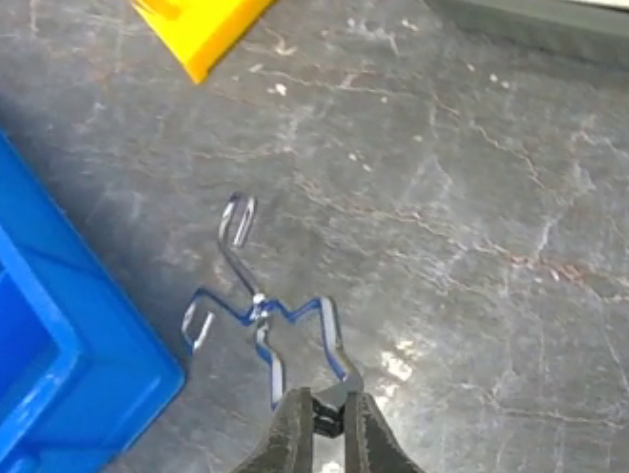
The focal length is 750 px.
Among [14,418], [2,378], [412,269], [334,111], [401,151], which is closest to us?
[14,418]

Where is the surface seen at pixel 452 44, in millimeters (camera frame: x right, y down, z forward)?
(69, -94, 376)

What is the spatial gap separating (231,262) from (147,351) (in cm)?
6.3

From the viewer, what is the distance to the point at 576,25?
282 millimetres

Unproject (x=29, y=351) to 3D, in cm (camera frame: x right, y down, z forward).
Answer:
(-16.2, 6.6, 42.5)

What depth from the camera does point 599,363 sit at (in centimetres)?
29.7

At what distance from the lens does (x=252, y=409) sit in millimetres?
362

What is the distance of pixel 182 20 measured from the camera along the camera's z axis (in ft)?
1.461

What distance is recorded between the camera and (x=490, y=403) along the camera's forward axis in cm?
31.2

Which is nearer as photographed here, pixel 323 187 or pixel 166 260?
pixel 323 187

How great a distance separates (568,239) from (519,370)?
0.061 meters

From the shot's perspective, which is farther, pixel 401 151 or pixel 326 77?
pixel 326 77

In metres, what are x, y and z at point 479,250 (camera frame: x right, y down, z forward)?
(0.075, 0.007, 0.336)

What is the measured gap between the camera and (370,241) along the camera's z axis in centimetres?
36.2

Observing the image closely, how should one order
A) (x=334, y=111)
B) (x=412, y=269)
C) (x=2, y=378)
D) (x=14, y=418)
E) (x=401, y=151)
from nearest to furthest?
(x=14, y=418) < (x=412, y=269) < (x=401, y=151) < (x=334, y=111) < (x=2, y=378)

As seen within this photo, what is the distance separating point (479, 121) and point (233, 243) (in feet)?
0.459

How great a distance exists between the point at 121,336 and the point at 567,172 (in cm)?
22.5

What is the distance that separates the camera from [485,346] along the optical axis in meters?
0.321

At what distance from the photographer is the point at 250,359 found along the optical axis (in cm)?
37.1

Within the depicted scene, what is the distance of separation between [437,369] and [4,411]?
0.852 feet

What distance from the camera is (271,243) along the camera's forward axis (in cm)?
38.7

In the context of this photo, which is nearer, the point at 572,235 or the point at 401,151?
the point at 572,235

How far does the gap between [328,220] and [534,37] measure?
0.127 metres
